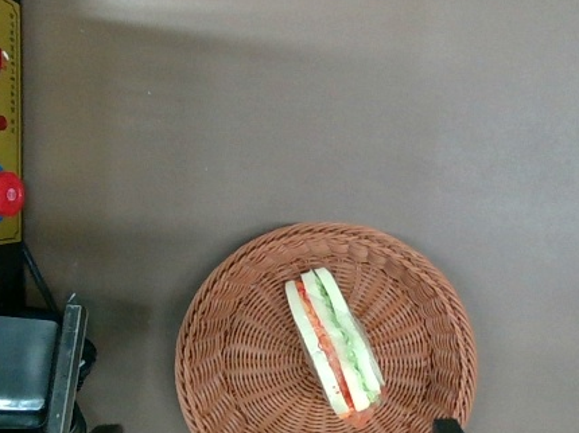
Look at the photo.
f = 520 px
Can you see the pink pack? no
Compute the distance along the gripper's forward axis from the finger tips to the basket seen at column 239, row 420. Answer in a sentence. The basket seen at column 239, row 420 lies ahead of the gripper tips, along the gripper axis, by 357 mm.
